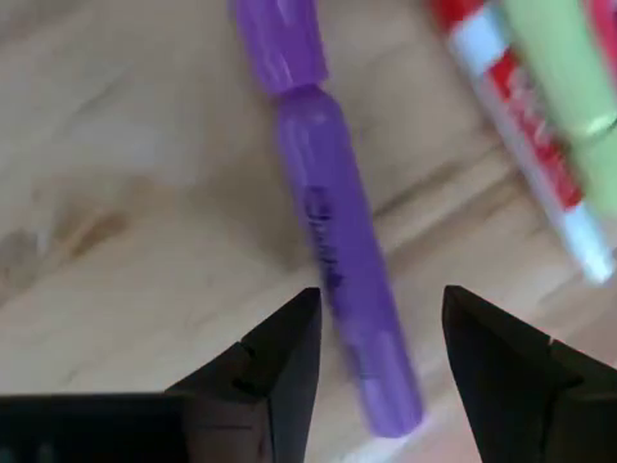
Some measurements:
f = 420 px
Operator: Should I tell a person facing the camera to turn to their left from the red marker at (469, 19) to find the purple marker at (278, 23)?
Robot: No
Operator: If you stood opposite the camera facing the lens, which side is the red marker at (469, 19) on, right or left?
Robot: Left
